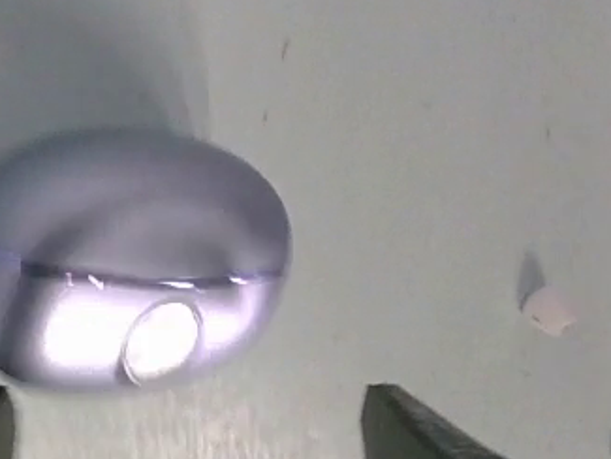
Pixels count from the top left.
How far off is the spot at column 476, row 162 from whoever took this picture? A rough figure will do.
25 cm.
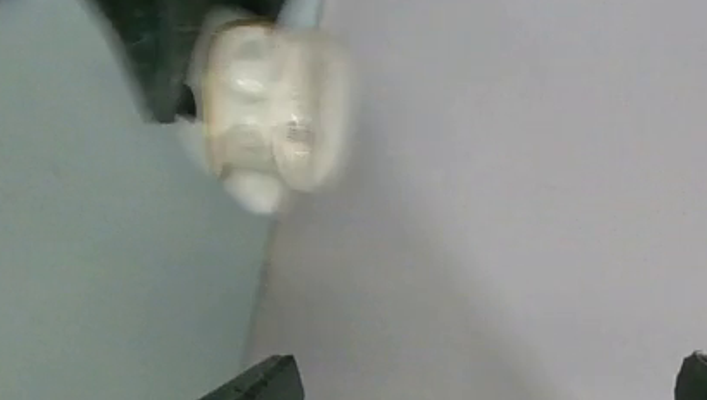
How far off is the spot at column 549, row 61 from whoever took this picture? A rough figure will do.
69 cm.
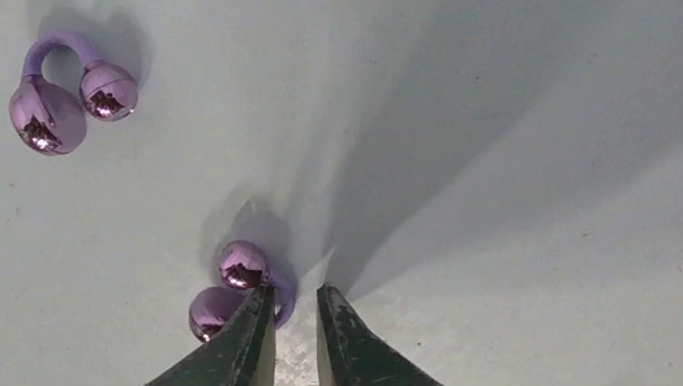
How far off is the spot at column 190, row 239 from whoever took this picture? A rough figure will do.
15 cm.
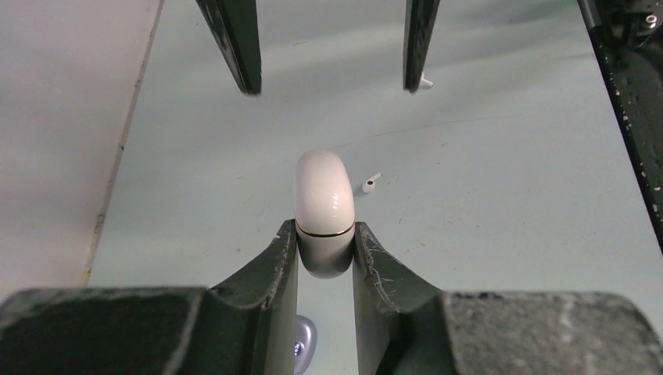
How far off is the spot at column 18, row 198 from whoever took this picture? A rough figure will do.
44 cm.
